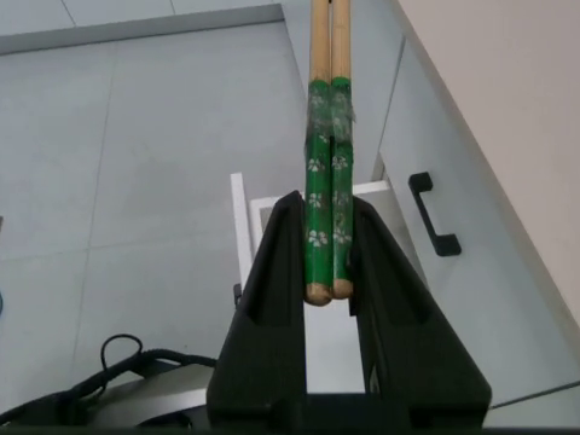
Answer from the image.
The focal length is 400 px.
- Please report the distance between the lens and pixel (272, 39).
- 1.58 meters.
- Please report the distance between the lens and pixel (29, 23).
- 1.56 meters.
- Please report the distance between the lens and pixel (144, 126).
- 1.41 meters.
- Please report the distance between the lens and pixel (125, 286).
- 1.10 meters.
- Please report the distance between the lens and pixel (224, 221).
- 1.17 meters.
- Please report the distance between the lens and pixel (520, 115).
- 0.31 meters.
